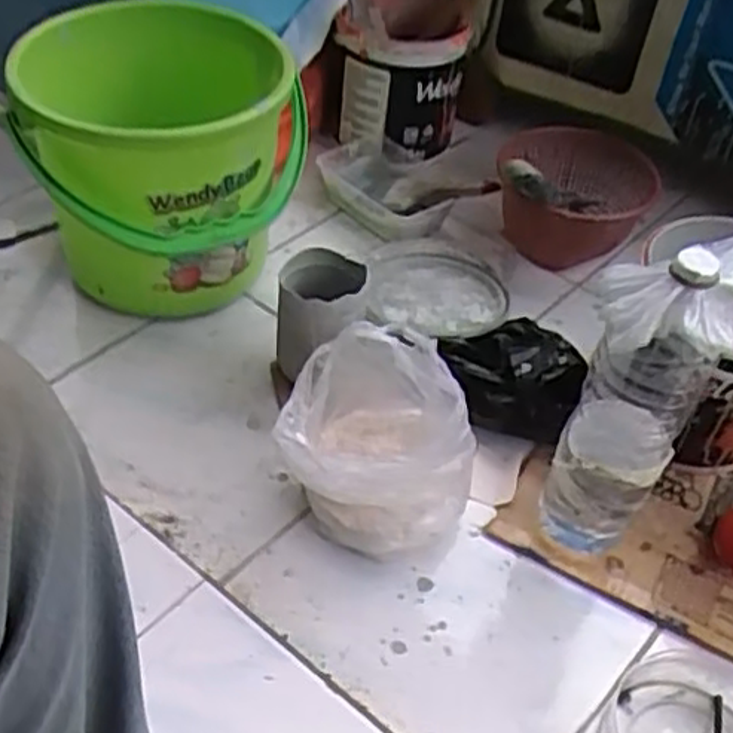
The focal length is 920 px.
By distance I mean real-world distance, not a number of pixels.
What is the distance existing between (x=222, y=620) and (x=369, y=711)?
14.0 centimetres

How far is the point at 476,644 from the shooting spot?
0.787m

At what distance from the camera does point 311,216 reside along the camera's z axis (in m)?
1.229

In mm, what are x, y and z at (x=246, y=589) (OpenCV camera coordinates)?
(-104, 193, 794)

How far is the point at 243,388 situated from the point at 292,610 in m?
0.270

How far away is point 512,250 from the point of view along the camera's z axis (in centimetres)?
126.7

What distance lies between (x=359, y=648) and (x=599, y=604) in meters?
0.227

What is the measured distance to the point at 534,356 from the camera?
94.6 cm

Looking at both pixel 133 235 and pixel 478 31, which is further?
pixel 478 31

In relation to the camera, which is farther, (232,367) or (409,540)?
(232,367)

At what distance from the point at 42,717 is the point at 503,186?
3.092 feet

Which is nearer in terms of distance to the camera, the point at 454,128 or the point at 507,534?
the point at 507,534

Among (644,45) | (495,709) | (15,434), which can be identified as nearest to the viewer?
(15,434)

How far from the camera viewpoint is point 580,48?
4.995 ft

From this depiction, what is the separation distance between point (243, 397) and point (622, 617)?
1.405ft

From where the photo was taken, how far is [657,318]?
2.150 feet

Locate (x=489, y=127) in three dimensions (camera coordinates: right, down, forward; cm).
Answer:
(21.4, -41.6, 160.8)

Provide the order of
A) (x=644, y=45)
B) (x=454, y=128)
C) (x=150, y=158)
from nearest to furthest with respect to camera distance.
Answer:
(x=150, y=158) → (x=644, y=45) → (x=454, y=128)

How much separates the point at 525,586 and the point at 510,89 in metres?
0.944

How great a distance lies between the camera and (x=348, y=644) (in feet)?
2.494

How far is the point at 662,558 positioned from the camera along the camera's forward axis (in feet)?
2.803

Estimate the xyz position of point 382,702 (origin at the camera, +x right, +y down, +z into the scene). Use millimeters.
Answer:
(13, 267, 727)

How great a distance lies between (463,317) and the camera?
1078 mm
